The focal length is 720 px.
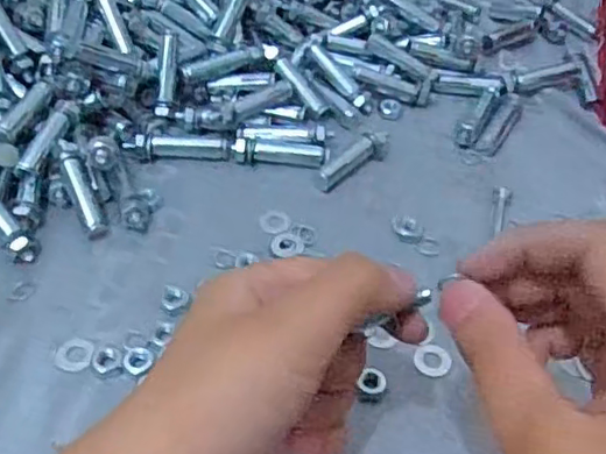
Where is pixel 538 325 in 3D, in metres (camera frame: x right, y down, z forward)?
(0.079, 0.033, 0.244)

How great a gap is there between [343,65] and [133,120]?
13.3cm

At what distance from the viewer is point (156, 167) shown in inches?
15.72

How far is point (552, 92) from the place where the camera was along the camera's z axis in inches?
18.02

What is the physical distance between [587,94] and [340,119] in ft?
0.531

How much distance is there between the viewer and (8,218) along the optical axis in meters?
0.345

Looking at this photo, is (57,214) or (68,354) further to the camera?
(57,214)

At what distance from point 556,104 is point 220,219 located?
0.740 ft

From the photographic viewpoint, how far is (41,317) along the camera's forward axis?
12.69 inches

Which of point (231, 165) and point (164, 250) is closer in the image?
point (164, 250)

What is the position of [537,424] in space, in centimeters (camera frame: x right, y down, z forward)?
(6.2, 5.2, 19.0)

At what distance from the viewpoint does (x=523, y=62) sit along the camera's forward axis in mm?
484

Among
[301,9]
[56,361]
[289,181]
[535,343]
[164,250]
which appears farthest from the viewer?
[301,9]

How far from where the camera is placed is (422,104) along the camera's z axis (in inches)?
17.64

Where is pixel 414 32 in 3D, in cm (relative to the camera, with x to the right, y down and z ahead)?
(7.4, -13.0, 48.1)

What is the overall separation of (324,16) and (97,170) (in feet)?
0.650

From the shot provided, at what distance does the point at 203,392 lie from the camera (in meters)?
0.196

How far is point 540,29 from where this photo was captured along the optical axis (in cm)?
51.1

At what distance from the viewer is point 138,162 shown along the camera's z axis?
398 mm

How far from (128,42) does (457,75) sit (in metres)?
0.205

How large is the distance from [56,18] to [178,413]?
0.981 ft

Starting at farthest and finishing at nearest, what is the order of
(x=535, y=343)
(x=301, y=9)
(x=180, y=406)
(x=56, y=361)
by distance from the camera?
1. (x=301, y=9)
2. (x=56, y=361)
3. (x=535, y=343)
4. (x=180, y=406)

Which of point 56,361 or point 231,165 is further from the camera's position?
point 231,165
